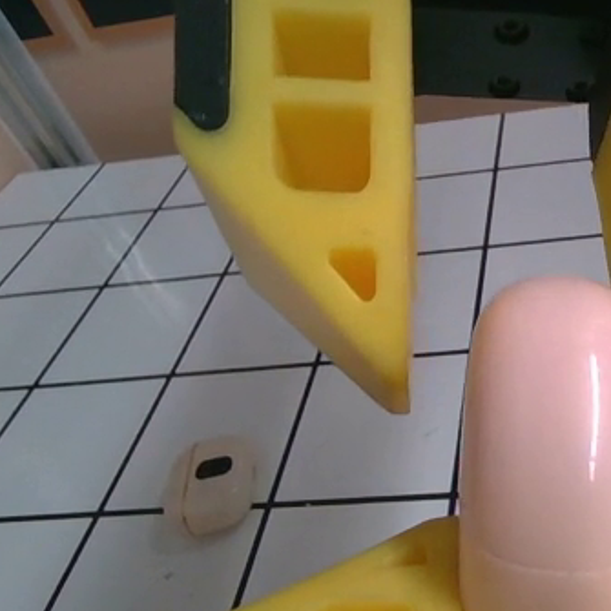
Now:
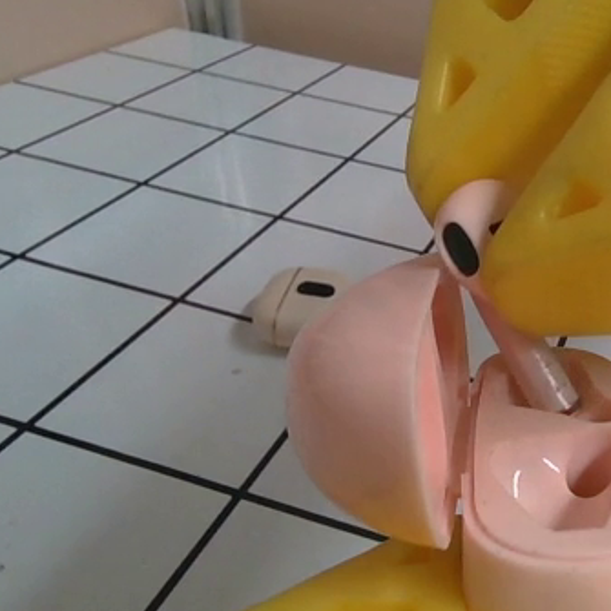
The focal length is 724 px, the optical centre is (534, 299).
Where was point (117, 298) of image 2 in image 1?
[41, 534]
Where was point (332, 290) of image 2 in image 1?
[230, 464]
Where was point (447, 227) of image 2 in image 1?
moved
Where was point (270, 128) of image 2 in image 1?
[140, 266]
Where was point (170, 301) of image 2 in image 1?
[91, 519]
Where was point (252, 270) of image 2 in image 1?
[159, 450]
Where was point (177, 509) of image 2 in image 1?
out of view
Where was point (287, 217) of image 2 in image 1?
[179, 373]
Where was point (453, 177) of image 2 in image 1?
moved
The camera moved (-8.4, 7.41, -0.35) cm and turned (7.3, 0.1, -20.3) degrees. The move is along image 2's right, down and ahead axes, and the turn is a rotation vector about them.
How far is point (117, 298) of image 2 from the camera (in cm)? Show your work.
Same point in image 1: (41, 534)
Lens distortion: too large to triangulate
Estimated depth ≈ 37.6 cm
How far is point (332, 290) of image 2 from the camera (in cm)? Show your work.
Same point in image 1: (230, 464)
Lens distortion: small
Corrected for the turn = (230, 464) rotated by (-7.3, -0.1, 20.3) degrees = (164, 441)
Shift in x = 164 - 332 = -168 px
Pixels from centre = 164 - 534 = -370 px
Depth = (focal length · move right - pixels from centre · move ahead) / shift = (724 · (-8.4) - (-370) · (-0.35)) / (-168) = (-6081.6 - 129.5) / (-168) = -6211.1 / (-168) = 37.0 cm
